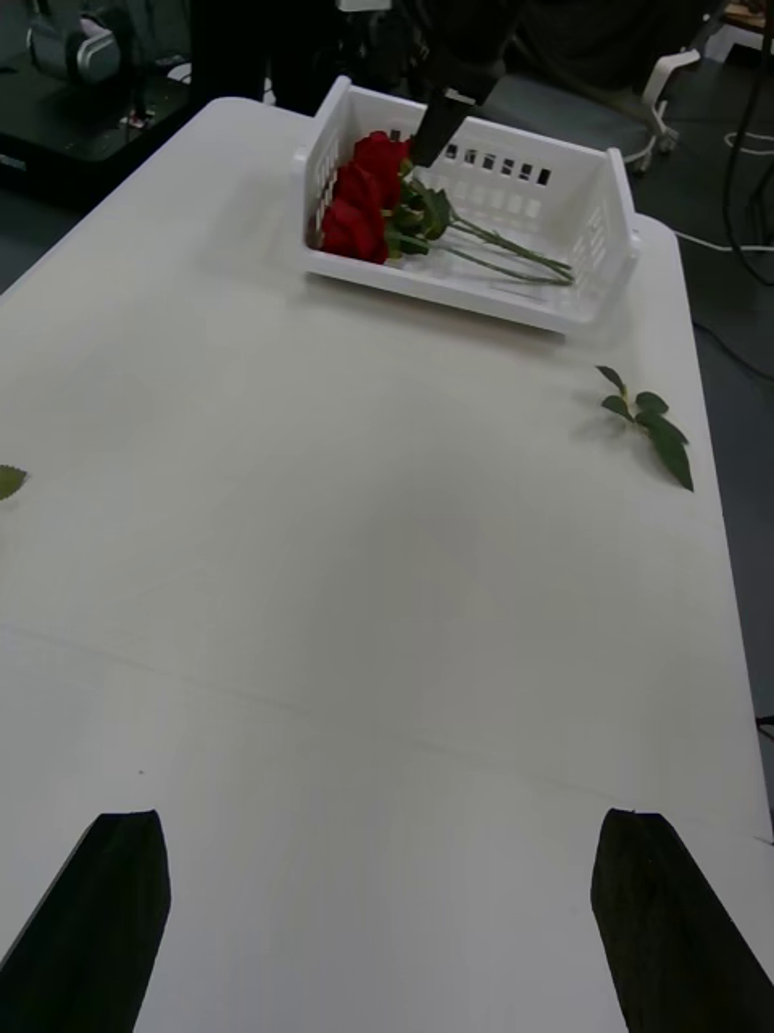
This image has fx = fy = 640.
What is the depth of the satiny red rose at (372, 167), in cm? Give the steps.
Physical size ≈ 5.4 cm
Edges: (354, 163), (399, 173)
Size in the image = √((399 - 354)² + (173 - 163)²) = 46 px
Depth = focal length · physical size / size in the image = 640 · 5.4 / 46 = 75.1 cm
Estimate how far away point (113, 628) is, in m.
0.427
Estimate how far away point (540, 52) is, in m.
2.046
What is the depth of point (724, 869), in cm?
40.4
